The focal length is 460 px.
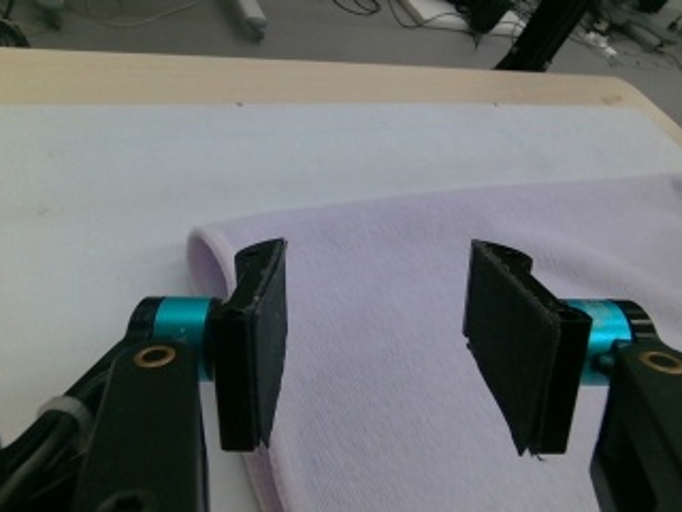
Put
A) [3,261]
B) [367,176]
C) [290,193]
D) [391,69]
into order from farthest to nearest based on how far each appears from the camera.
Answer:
[391,69]
[367,176]
[290,193]
[3,261]

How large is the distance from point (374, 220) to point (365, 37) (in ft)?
5.615

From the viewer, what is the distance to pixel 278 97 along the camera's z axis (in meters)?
0.279

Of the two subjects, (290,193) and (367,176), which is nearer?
(290,193)

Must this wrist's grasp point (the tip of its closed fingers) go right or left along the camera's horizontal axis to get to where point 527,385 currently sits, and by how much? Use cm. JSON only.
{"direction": "right", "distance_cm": 2.3}

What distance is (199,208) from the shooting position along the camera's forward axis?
0.669 feet

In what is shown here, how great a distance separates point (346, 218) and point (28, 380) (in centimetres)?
14.0

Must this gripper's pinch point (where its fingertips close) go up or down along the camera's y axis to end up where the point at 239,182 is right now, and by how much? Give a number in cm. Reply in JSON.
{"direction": "up", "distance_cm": 4.3}

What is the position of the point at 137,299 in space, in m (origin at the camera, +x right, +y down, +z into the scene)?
(-0.075, 0.016, 0.169)

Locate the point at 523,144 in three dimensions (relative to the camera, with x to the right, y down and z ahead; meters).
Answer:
(0.130, -0.080, 0.332)

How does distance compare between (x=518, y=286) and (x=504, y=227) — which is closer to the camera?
(x=518, y=286)

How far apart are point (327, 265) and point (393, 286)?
0.105 ft

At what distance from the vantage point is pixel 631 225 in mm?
313

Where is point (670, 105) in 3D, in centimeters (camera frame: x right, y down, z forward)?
(164.2, -75.0, 231.8)

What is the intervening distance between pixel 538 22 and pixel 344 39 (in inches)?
28.85

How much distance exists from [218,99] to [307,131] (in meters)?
0.054

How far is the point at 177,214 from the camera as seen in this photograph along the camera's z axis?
19.8 centimetres

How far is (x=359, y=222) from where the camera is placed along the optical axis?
0.229m

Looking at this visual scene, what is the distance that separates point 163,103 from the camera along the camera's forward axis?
9.55 inches

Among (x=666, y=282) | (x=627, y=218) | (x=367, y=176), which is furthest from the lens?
(x=627, y=218)

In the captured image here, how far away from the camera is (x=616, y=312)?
0.079 m

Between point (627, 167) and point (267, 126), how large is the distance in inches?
11.23

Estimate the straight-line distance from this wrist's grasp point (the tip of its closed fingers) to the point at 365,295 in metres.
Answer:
0.091

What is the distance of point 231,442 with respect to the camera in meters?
0.074

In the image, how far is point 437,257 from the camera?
0.233 meters

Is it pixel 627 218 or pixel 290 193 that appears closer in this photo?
pixel 290 193

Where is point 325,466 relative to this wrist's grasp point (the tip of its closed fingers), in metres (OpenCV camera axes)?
(-0.013, 0.064, 0.042)
